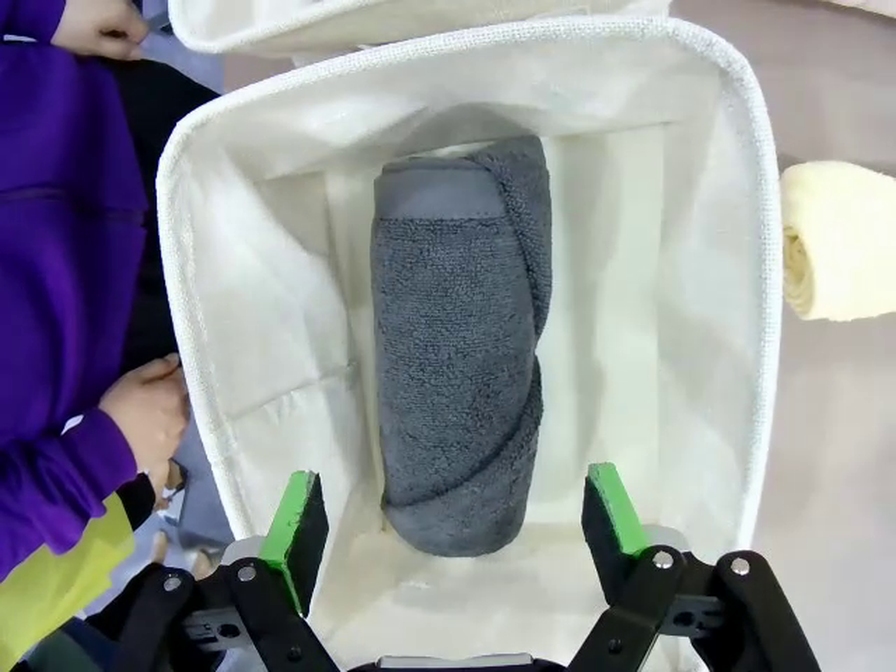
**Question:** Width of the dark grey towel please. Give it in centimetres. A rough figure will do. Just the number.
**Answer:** 8

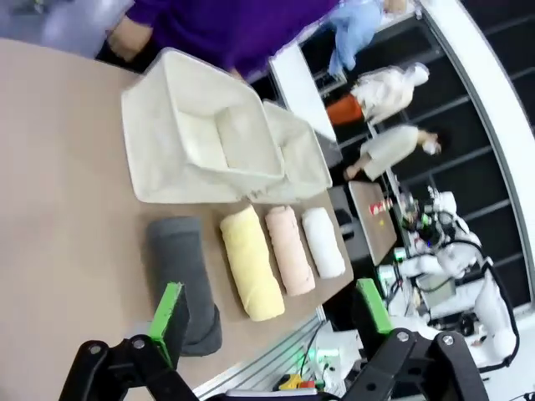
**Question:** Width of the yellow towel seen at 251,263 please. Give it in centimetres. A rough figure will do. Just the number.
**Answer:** 8

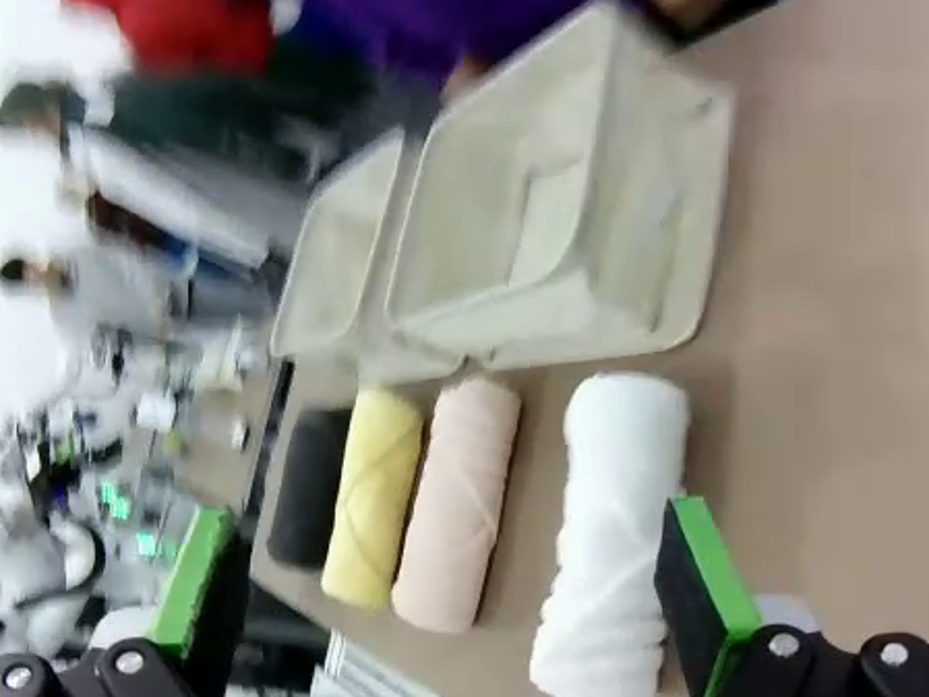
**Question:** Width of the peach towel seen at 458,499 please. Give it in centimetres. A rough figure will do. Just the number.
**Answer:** 7

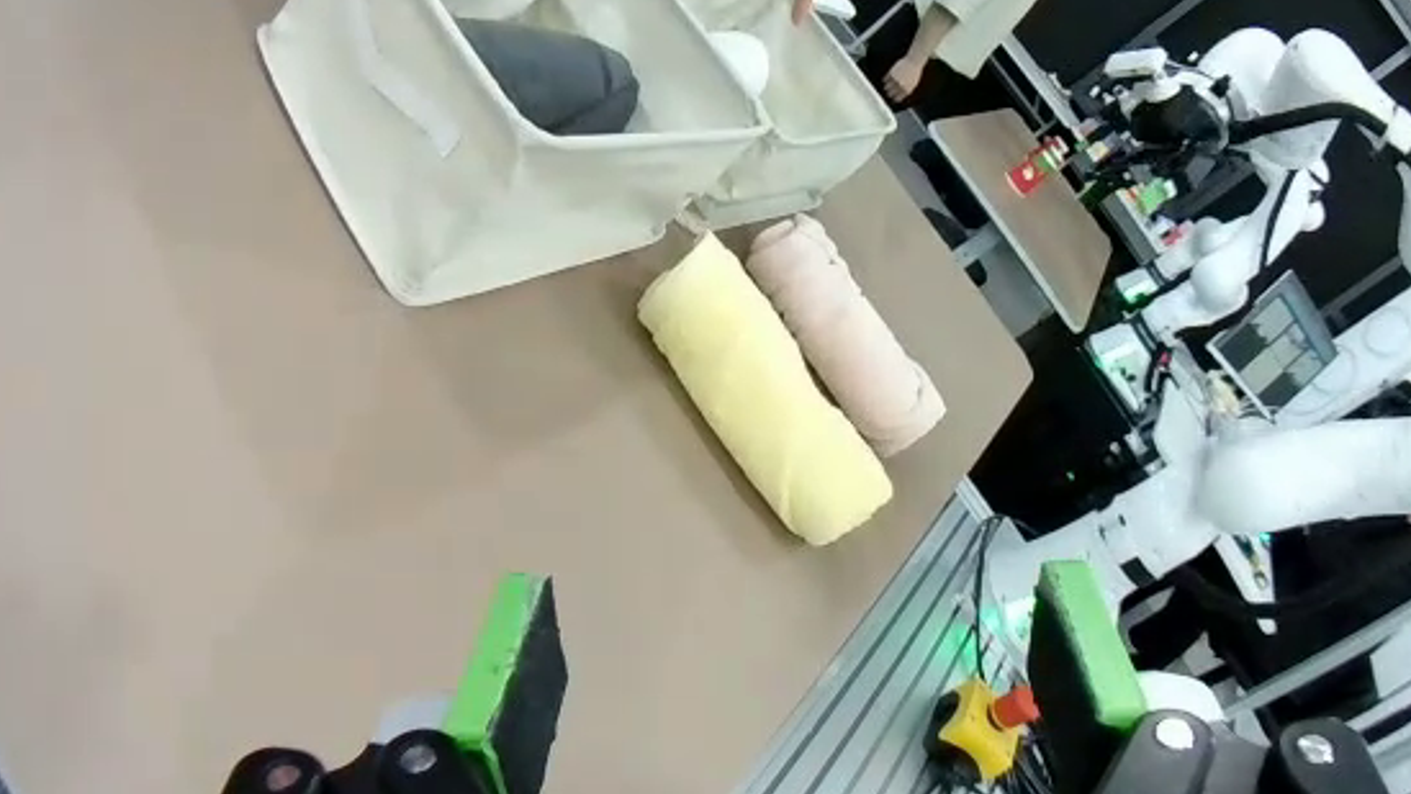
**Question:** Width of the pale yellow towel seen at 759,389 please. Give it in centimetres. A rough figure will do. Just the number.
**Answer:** 8

